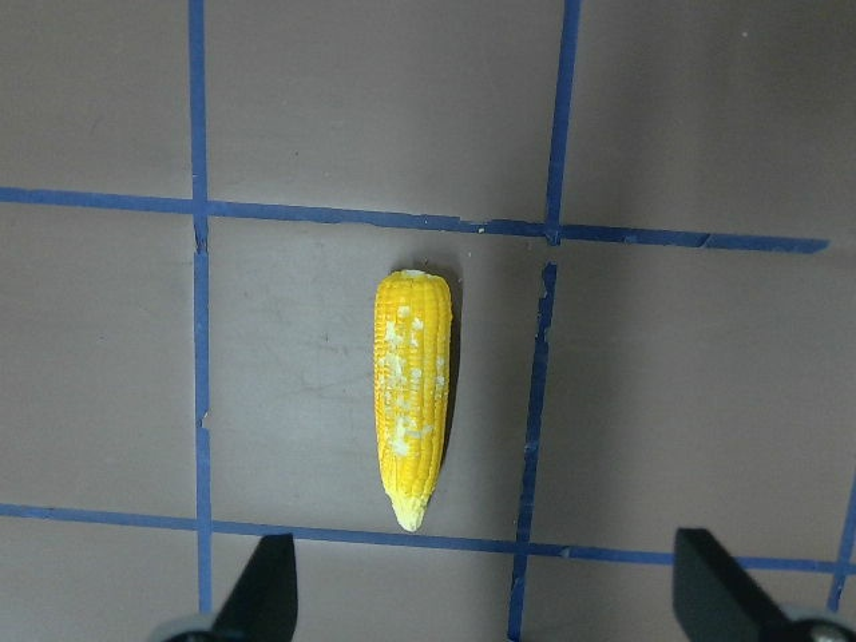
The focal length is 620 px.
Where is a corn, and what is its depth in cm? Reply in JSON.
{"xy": [415, 301], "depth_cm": 43.0}
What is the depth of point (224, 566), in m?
0.534
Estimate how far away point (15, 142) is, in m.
0.462
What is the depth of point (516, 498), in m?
0.514
